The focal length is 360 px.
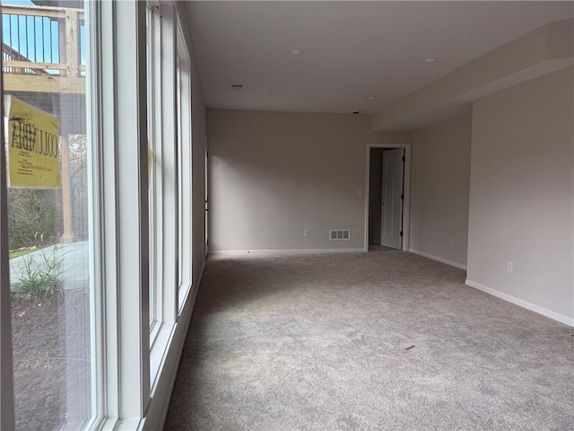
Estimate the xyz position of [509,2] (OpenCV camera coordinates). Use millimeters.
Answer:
(1666, -1593, 2680)

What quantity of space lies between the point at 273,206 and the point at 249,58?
3056 mm

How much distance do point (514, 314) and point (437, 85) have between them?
288 cm

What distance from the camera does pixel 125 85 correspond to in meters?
1.21

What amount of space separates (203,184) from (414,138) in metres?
4.11

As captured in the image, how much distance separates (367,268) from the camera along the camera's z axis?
5277 millimetres

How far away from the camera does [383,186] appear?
7.67 metres

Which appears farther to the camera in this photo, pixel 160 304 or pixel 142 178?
pixel 160 304

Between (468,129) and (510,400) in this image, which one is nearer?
(510,400)

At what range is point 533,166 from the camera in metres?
3.52

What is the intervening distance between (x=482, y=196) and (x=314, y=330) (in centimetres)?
271

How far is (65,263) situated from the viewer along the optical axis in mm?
968

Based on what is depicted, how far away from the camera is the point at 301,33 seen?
3248 millimetres

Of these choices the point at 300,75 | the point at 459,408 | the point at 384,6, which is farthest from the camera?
the point at 300,75

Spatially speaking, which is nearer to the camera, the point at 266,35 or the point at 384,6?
the point at 384,6

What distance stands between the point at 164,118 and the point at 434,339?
248 centimetres

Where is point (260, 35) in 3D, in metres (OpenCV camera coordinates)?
(-0.24, -1.66, 3.30)

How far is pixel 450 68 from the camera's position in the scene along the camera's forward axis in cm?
414

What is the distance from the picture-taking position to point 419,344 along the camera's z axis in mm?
2635

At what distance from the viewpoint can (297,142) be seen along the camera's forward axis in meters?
6.59

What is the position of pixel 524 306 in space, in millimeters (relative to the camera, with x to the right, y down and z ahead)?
(2363, 907, 3570)

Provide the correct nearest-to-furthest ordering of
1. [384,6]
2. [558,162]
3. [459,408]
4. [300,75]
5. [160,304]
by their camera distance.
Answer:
[459,408], [160,304], [384,6], [558,162], [300,75]

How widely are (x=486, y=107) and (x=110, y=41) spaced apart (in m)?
4.18
